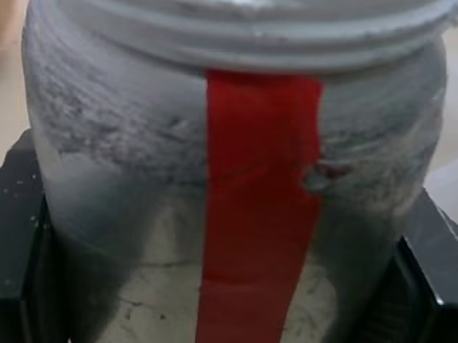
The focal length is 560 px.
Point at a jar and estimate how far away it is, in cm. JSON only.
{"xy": [198, 202], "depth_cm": 5.4}
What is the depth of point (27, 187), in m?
0.069
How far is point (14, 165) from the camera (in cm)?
7.3
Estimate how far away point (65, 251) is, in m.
0.065
